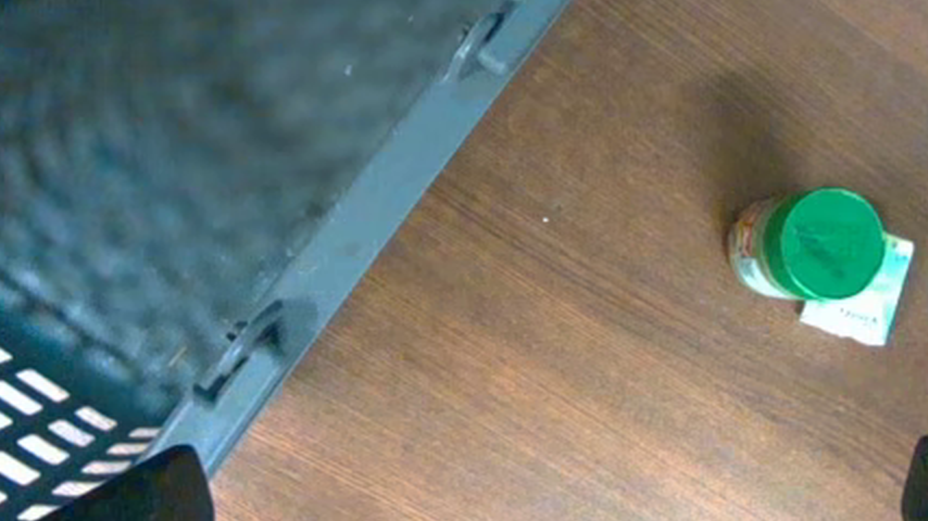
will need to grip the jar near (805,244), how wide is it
0.061 m
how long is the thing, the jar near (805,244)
0.095 m
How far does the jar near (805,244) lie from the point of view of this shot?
0.406 m
